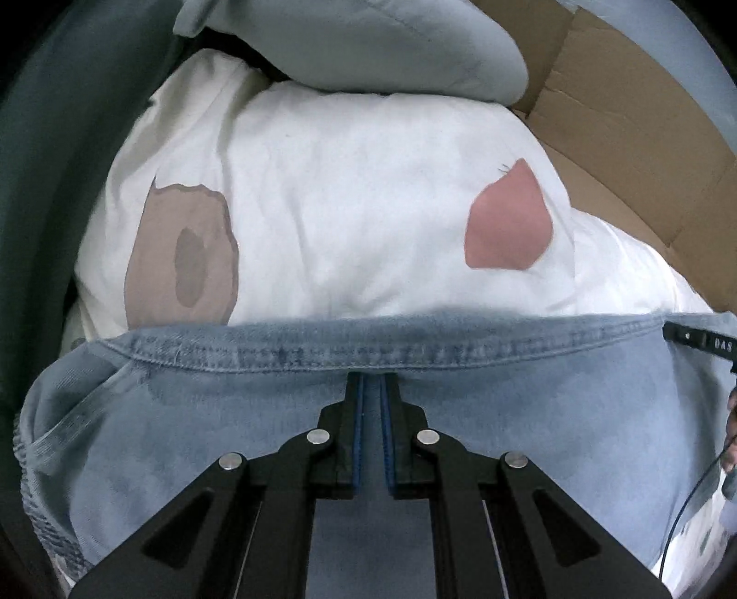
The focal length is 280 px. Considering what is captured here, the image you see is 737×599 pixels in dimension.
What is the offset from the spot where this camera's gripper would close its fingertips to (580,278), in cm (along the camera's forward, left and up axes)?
(7.0, -18.8, 6.3)

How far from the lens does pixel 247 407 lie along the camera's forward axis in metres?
0.10

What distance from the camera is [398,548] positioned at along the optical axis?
8.6 centimetres

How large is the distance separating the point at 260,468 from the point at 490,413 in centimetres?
9.6

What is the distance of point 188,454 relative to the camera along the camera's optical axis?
99 mm

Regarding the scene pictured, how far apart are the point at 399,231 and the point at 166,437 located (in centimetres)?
14.6

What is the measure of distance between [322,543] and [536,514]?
0.294 feet

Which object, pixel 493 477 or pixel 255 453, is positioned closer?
pixel 493 477

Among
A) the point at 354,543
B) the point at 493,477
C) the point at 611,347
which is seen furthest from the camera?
the point at 611,347

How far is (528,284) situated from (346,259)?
0.292 feet

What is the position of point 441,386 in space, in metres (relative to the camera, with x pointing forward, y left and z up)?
(0.115, -0.031, -0.033)

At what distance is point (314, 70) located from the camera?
0.13 metres

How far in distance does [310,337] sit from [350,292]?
0.03 meters

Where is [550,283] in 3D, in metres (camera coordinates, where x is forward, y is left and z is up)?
(0.128, -0.096, 0.014)

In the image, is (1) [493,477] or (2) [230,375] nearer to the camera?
(1) [493,477]

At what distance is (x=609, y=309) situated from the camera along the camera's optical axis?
18.9 centimetres

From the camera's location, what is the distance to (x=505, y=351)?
120 millimetres

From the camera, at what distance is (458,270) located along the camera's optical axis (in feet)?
0.39

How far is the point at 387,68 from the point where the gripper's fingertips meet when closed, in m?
0.19

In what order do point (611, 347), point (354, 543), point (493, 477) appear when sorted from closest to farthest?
point (493, 477) → point (354, 543) → point (611, 347)

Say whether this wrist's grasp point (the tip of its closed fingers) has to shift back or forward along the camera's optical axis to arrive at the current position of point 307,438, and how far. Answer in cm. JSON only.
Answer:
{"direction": "back", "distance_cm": 5.6}

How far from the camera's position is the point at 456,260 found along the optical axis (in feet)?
0.39

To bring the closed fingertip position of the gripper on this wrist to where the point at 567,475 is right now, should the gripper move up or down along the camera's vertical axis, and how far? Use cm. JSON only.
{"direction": "down", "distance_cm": 4.9}

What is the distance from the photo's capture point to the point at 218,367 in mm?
111

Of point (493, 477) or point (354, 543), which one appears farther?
point (354, 543)

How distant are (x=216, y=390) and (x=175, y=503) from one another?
2.60 inches

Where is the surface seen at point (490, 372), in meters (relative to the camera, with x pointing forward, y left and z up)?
(0.119, -0.056, -0.028)
